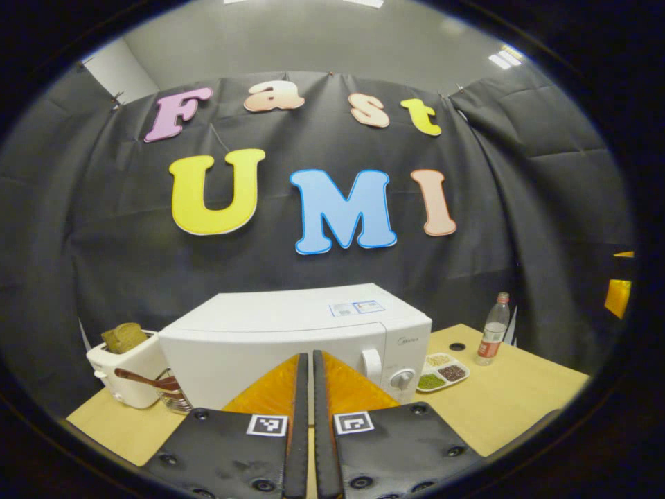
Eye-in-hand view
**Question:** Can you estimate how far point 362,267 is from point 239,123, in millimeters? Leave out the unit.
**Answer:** 803

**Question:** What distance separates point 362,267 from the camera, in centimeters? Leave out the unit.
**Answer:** 75.6

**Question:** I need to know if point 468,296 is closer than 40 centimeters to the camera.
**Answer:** No

